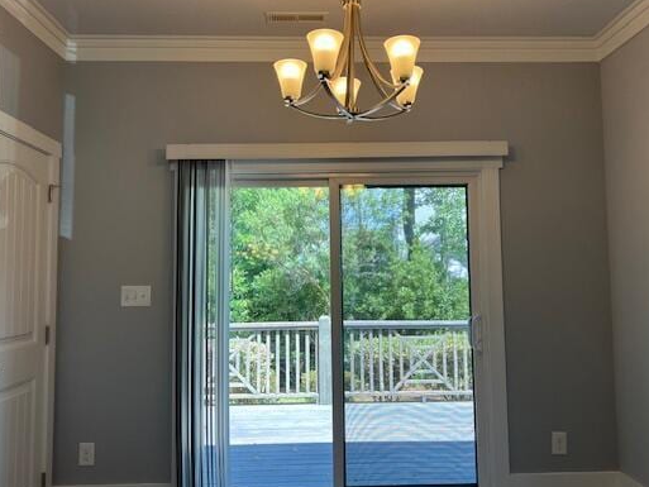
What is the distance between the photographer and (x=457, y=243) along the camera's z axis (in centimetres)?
319

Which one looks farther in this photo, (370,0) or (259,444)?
(259,444)

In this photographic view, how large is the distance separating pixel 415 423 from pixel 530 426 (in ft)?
2.15

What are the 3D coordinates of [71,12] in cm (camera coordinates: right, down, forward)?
(-132, -121, 278)

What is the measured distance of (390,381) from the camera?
3141 mm

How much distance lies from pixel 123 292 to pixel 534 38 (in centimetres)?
281

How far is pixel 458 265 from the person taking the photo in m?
3.18

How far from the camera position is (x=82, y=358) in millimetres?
3036

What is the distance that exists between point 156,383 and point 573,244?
2.54 metres

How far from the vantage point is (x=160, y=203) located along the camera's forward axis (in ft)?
10.1

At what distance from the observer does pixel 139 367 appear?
3047 mm

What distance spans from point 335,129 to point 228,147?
63 cm

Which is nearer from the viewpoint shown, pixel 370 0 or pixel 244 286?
pixel 370 0

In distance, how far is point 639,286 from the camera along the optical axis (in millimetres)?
2824

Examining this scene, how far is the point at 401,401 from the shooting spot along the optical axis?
3.15m

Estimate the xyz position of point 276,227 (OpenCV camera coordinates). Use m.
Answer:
(-0.29, -0.10, 3.19)

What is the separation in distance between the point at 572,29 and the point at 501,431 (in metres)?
2.34

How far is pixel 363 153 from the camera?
3045 mm

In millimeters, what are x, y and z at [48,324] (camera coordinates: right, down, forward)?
(-1502, 440, 2959)

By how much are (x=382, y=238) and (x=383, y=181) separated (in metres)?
0.34
